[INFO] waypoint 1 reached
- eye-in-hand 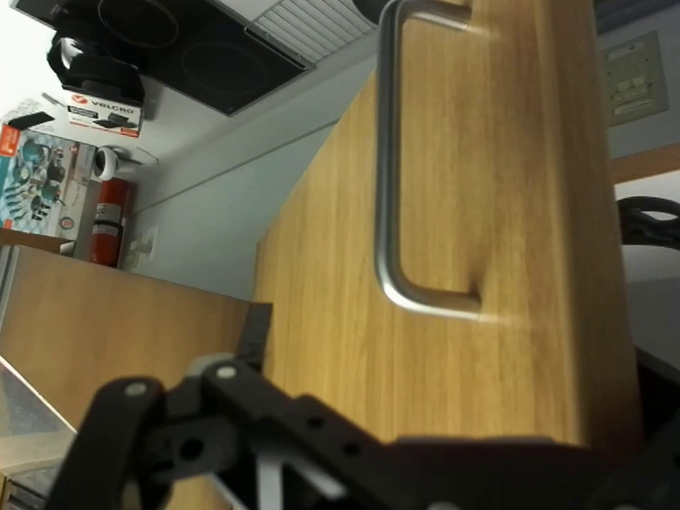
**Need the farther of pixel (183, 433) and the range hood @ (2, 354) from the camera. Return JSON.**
{"estimate": "range hood @ (2, 354)"}

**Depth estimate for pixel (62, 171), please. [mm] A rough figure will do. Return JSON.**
{"estimate_mm": 1448}

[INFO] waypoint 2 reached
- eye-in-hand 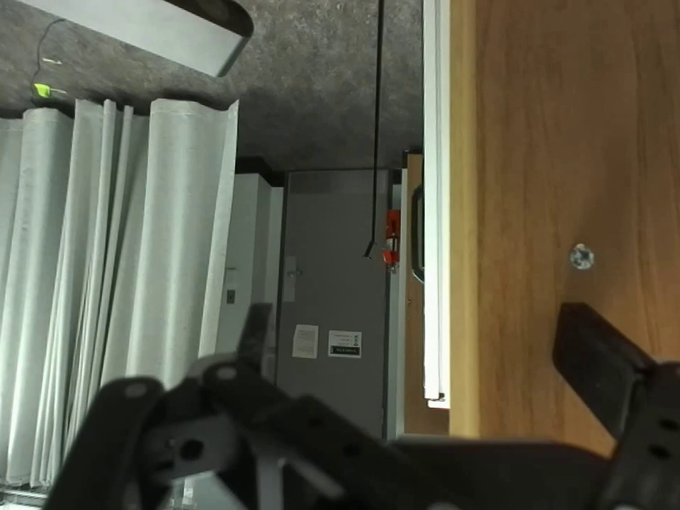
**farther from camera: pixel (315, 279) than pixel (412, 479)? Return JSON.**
{"estimate": true}

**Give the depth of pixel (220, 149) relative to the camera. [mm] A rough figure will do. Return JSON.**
{"estimate_mm": 2969}

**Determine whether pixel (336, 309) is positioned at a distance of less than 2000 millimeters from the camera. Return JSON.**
{"estimate": false}

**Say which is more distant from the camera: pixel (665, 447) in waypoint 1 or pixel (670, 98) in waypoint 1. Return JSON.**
{"estimate": "pixel (670, 98) in waypoint 1"}

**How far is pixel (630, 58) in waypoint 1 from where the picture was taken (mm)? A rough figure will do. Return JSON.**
{"estimate_mm": 713}

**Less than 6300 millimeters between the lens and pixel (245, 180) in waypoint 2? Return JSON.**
{"estimate": true}

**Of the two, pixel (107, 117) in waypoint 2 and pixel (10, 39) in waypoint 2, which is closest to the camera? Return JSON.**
{"estimate": "pixel (10, 39) in waypoint 2"}

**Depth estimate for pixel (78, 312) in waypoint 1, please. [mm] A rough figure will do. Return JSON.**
{"estimate_mm": 443}

